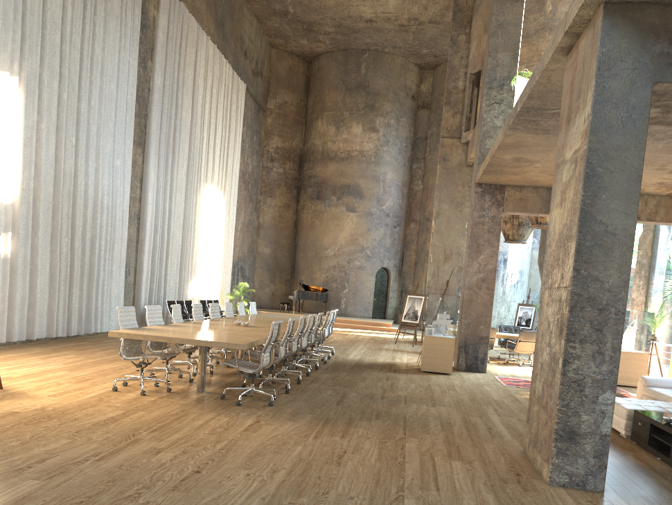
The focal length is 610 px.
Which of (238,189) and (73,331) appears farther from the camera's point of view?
(238,189)

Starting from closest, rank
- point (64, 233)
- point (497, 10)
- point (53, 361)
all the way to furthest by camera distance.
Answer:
point (53, 361), point (64, 233), point (497, 10)

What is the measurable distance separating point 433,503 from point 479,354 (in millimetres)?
8600

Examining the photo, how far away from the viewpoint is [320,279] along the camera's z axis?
2664cm

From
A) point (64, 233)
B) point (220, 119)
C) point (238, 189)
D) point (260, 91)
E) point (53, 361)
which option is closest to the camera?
point (53, 361)

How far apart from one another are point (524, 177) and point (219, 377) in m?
6.77

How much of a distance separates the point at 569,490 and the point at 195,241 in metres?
15.6

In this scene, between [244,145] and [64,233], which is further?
[244,145]

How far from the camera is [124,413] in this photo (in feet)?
20.0

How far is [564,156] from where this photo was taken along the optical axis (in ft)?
18.6

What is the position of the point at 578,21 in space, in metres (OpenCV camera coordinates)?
(2.03, -1.91, 5.40)

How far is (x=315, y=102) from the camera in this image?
2788 centimetres

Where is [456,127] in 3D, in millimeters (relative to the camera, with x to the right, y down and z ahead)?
(3787, -3862, 19854)

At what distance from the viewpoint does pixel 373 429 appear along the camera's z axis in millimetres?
6311

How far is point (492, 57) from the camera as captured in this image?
1281 centimetres

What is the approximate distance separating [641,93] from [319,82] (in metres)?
23.9

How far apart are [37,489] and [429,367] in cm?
870

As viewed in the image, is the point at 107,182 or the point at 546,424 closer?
the point at 546,424

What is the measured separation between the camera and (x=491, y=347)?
14.6 m

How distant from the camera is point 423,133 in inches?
1116

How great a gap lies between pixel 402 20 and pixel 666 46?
2018cm

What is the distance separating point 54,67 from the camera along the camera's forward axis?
1154cm

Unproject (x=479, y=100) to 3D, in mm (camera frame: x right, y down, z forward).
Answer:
(4298, -4488, 19043)
